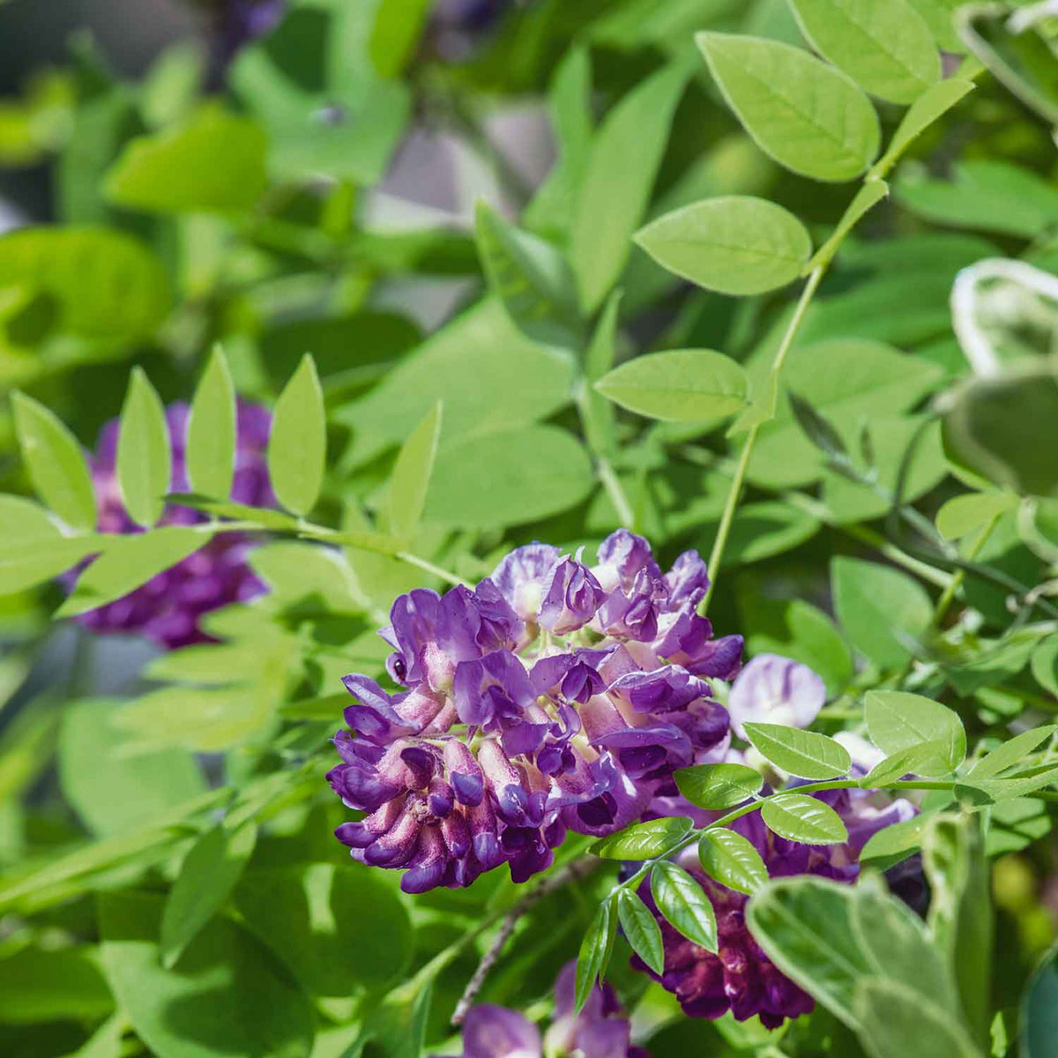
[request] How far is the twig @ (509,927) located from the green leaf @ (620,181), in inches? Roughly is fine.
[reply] Around 8 inches.
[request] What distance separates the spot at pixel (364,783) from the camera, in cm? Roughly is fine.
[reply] Around 33 centimeters.
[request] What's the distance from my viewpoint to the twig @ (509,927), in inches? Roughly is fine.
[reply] Around 15 inches.
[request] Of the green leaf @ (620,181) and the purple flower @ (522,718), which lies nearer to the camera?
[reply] The purple flower.
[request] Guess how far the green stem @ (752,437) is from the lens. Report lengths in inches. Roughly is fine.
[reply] Around 15 inches.
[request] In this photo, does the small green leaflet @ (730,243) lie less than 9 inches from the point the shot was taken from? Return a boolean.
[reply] False
